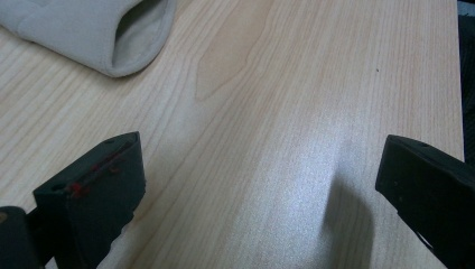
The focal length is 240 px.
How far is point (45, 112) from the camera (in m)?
0.106
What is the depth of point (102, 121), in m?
0.106
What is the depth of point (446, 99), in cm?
12.9
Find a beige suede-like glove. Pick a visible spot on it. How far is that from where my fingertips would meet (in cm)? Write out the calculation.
Where the fingertips would meet: at (259, 148), depth ≈ 11.2 cm
Beige suede-like glove: at (108, 33), depth ≈ 11.2 cm
Forward = object depth - fingertip depth = 11.2 - 11.2 = 0.0 cm
Right of the fingertips ≈ -7.1 cm
Down from the fingertips ≈ -5.4 cm
Distance = √(forward² + right² + down²) = √(0.0² + (-7.1)² + (-5.4)²) = 8.9 cm
